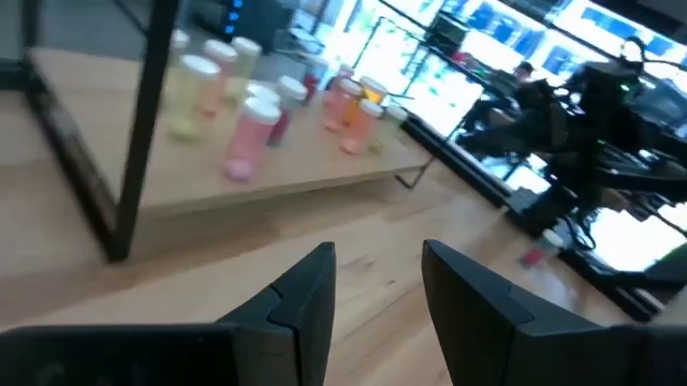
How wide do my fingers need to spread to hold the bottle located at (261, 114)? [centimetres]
2.4 centimetres.
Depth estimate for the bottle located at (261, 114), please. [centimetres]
24.7 centimetres.
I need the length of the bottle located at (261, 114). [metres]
0.065 metres.
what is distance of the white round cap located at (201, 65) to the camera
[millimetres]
259 millimetres.
